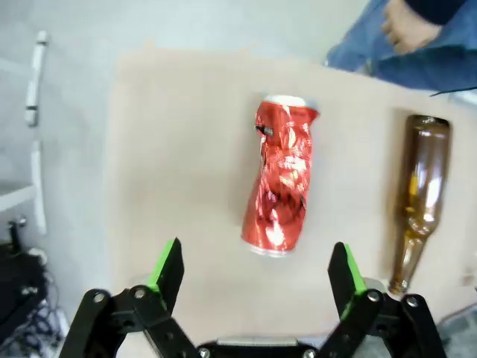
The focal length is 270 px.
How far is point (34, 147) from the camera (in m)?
0.79
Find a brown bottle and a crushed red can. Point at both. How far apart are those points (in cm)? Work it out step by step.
Brown bottle: pixel (428, 133), depth ≈ 20.4 cm
Crushed red can: pixel (273, 218), depth ≈ 21.3 cm
Difference in the image plane ≈ 16.4 cm
Depth difference = 21.3 − 20.4 = 0.9 cm
Total distance = √(difference in the image plane² + depth difference²) = √(16.4² + 0.9²) = 16.4 cm
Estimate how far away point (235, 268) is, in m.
0.27
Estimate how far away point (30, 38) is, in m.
0.71
